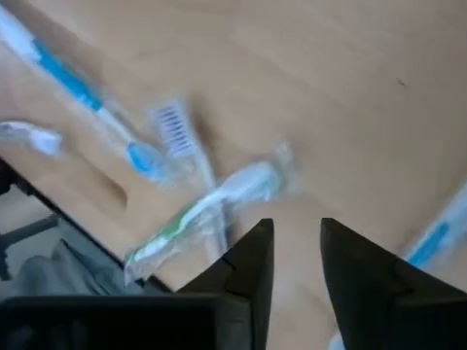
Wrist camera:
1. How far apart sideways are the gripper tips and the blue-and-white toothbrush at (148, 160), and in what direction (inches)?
Left: 3.1 inches
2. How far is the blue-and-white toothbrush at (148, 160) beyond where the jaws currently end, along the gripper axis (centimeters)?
Approx. 7.9 centimeters
